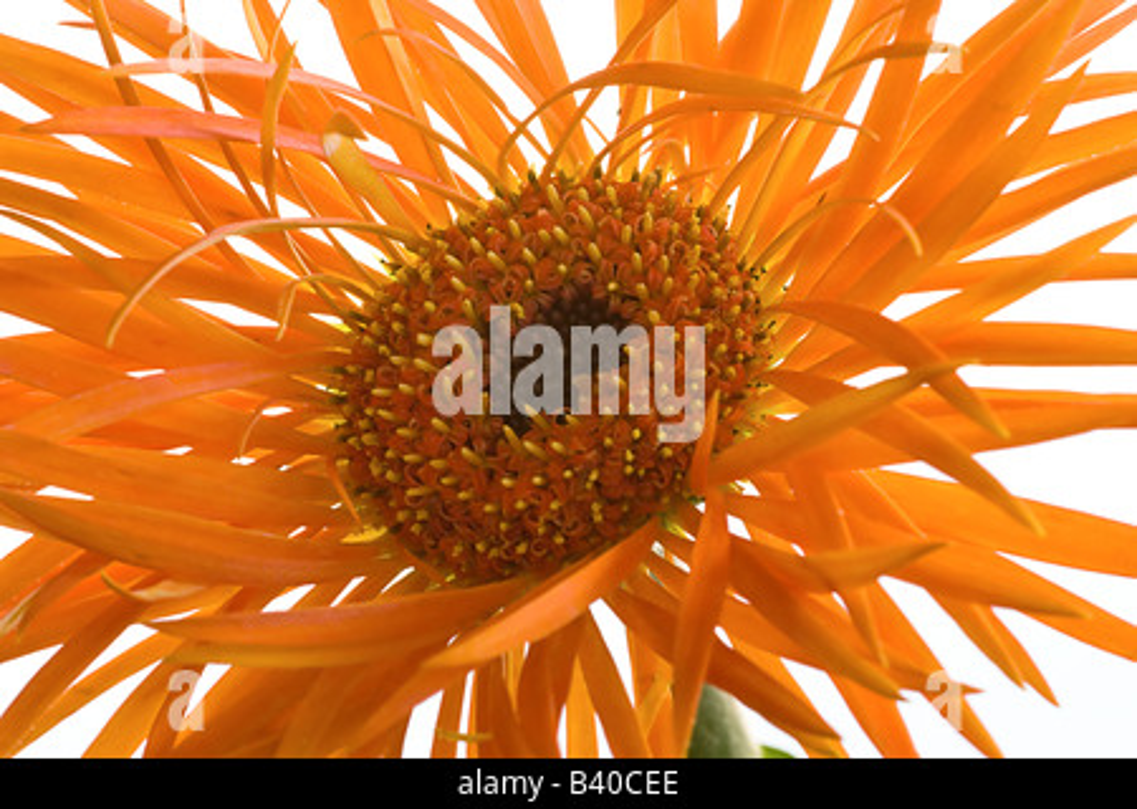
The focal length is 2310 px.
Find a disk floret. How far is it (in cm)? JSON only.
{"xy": [521, 448], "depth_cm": 15.1}
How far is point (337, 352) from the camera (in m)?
0.165
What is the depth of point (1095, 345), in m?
0.136
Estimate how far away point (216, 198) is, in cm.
16.5
